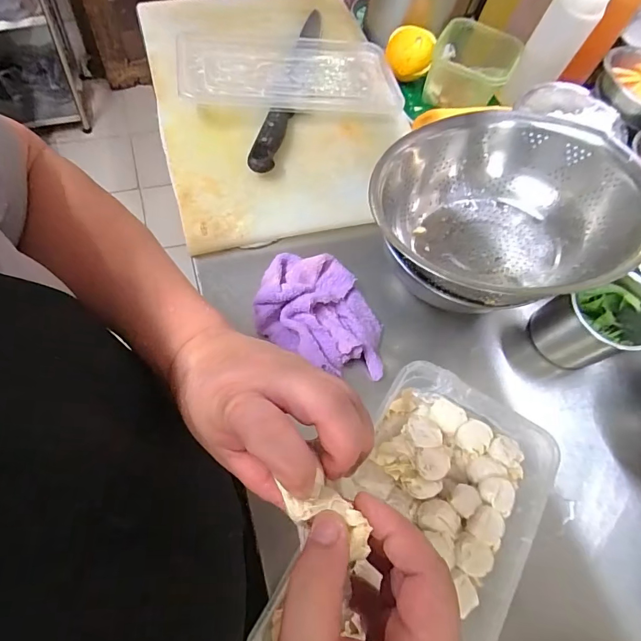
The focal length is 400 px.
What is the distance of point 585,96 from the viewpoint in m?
0.605

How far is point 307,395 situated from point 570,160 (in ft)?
1.506

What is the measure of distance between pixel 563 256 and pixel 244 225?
352mm

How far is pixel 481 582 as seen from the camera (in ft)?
1.168

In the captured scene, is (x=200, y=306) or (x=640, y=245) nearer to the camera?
(x=200, y=306)

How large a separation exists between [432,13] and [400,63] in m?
0.123

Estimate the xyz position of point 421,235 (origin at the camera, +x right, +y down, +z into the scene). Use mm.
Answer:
(117, -98, 522)

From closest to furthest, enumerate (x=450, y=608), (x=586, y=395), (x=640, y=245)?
(x=450, y=608)
(x=640, y=245)
(x=586, y=395)

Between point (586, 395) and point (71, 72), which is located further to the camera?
point (71, 72)

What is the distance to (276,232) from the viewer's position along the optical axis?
1.711ft

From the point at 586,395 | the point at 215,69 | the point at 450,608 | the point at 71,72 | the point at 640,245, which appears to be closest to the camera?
the point at 450,608

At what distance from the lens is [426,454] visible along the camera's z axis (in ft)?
1.263

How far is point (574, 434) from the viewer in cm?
48.0

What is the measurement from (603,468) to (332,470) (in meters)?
0.401

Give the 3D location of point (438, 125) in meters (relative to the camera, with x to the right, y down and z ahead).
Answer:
(0.133, -0.226, 0.523)

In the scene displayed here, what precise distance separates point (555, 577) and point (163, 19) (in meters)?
0.905

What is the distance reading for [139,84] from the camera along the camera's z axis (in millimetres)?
1713

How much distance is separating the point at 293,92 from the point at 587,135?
36.1 cm

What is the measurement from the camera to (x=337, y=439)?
0.652 ft

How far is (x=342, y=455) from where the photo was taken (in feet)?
0.661

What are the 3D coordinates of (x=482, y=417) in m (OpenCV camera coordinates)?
(0.157, 0.100, 0.419)

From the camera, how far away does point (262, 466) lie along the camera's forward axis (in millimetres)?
234

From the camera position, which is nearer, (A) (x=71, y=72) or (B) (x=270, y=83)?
(B) (x=270, y=83)
